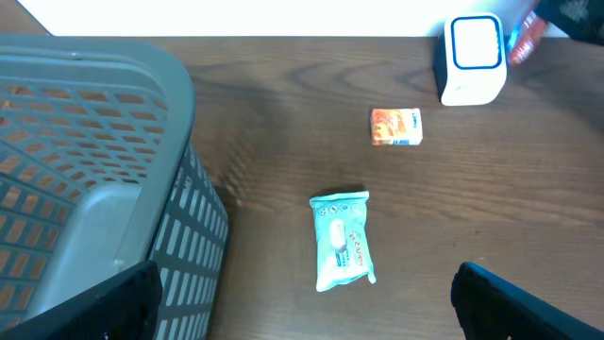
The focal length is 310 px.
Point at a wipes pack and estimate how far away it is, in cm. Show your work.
Location: (344, 263)
Opposite edges: (338, 194), (345, 283)
Size in the image = √((345 − 338)² + (283 − 194)²) = 89 px
Physical size ≈ 11.9 cm
Distance = focal length × physical size / size in the image = 310 × 11.9 / 89 = 41.4 cm
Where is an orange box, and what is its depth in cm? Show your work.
Location: (394, 122)
Opposite edges: (371, 127), (421, 127)
Size in the image = 421 − 371 = 50 px
Physical size ≈ 7.6 cm
Distance = focal length × physical size / size in the image = 310 × 7.6 / 50 = 47.1 cm
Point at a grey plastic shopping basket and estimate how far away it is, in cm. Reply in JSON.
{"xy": [109, 202], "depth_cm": 46.0}
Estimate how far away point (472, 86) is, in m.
0.469
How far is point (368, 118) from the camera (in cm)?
51.5
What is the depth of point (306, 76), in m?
0.557
